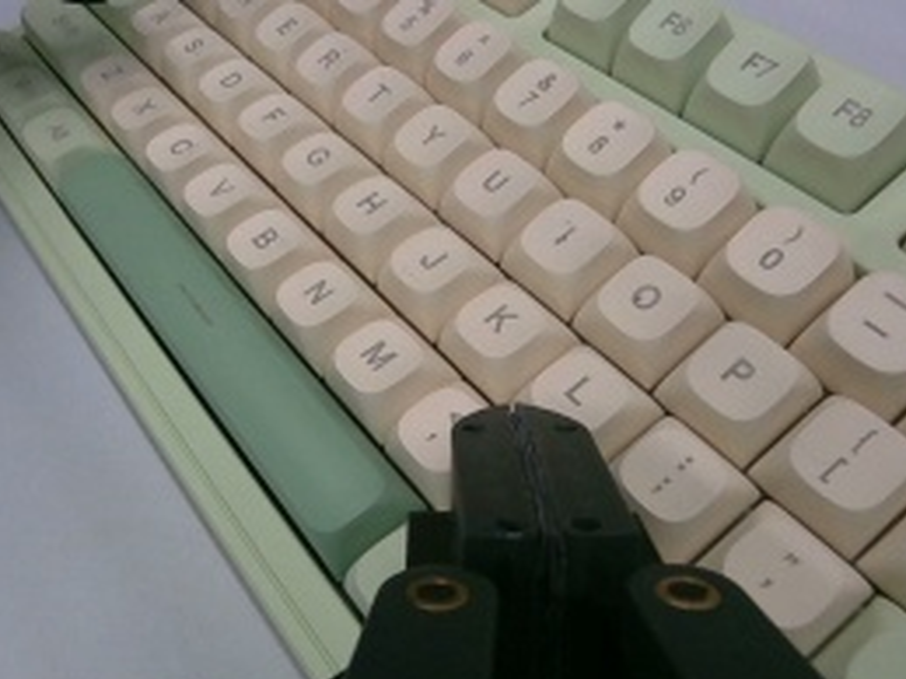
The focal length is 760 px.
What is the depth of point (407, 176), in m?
0.149
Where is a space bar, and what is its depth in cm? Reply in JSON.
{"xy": [337, 484], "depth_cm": 11.9}
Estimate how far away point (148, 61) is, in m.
0.188
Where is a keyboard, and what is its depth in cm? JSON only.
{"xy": [390, 215], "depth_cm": 14.2}
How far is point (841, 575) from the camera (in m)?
0.097
